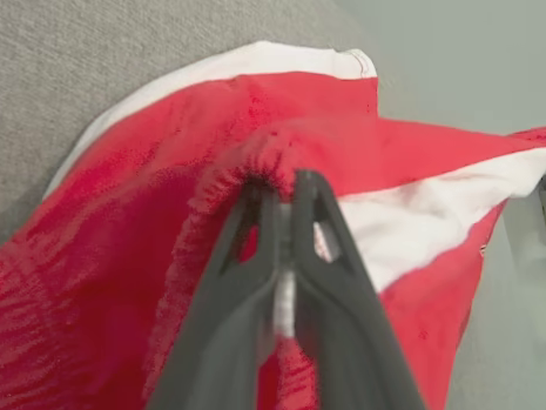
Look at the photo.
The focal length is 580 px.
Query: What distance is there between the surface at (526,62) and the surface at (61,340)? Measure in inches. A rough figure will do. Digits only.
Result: 41
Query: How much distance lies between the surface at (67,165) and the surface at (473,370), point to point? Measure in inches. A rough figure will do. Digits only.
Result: 16
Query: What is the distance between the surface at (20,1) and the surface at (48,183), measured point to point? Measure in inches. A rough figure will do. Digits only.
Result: 2
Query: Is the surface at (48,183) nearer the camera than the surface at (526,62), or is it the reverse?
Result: surface at (48,183)
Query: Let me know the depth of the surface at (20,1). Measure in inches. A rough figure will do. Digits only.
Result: 7
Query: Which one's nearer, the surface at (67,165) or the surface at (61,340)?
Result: surface at (61,340)
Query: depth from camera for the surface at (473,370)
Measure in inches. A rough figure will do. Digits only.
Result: 19
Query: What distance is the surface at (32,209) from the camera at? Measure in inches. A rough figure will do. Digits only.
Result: 6
